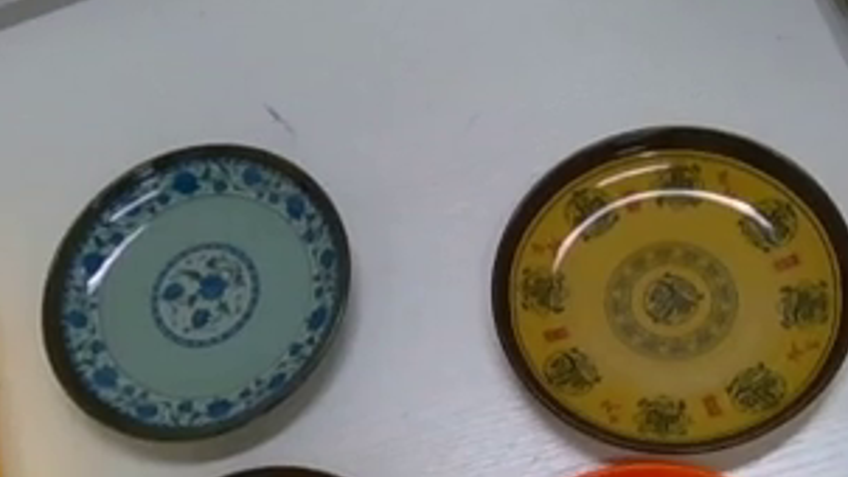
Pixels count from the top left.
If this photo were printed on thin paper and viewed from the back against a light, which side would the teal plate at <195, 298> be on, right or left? Right.
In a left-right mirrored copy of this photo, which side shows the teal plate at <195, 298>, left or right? Right.
